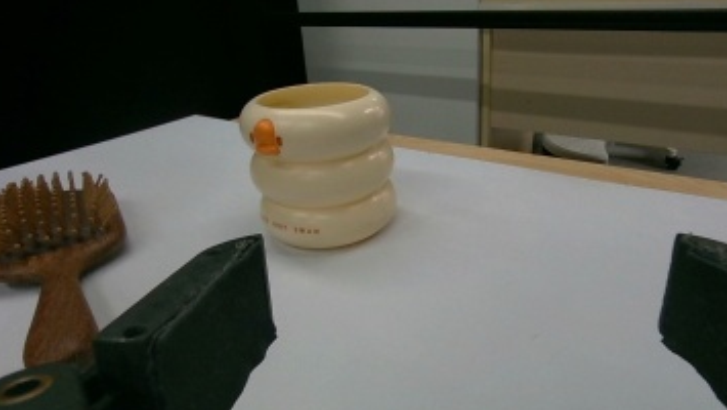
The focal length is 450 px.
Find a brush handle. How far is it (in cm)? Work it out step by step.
Position in the image: (62, 333)
Edge pixels: (33, 318), (93, 318)
Size in pixels = 93 - 33 = 60 px
Physical size ≈ 2.9 cm
Distance from the camera = focal length * physical size / size in pixels = 450 * 2.9 / 60 = 21.8 cm
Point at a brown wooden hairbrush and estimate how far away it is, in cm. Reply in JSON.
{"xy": [58, 224], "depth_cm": 31.1}
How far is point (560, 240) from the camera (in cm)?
31.9
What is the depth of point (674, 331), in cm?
9.5
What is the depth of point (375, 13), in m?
1.24
